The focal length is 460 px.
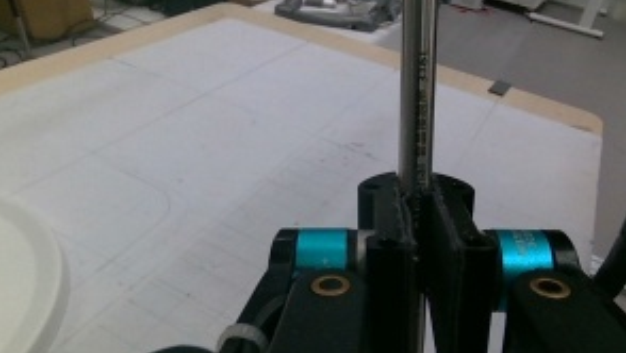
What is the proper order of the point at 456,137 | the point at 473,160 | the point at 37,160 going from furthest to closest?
1. the point at 456,137
2. the point at 473,160
3. the point at 37,160

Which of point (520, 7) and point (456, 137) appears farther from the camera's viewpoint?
point (520, 7)

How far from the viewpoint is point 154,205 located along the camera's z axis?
33.6 centimetres

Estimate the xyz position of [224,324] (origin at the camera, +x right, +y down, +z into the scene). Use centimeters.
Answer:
(-4.8, 8.2, 25.9)

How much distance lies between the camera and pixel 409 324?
0.259 ft

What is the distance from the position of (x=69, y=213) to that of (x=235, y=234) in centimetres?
11.0

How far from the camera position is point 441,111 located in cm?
48.4

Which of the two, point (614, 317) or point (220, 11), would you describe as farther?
point (220, 11)

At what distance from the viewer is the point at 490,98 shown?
52.4cm

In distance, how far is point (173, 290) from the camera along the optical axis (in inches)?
10.89

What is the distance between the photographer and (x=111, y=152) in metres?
0.38

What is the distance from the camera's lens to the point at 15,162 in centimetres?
36.4

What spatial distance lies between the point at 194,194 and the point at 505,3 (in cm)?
340.2

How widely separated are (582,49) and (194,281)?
2973mm

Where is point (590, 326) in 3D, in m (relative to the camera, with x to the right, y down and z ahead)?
(0.037, 0.020, 0.057)

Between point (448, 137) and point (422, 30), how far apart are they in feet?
1.22

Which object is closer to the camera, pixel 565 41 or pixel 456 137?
pixel 456 137

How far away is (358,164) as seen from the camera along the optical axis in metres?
0.39

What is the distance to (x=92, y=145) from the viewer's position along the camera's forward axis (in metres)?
0.39

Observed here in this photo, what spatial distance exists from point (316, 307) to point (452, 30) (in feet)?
9.38

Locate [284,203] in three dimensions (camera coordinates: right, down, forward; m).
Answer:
(-0.020, 0.020, 0.345)

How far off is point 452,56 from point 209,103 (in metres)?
2.12

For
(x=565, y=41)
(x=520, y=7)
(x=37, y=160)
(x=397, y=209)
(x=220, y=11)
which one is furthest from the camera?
(x=520, y=7)
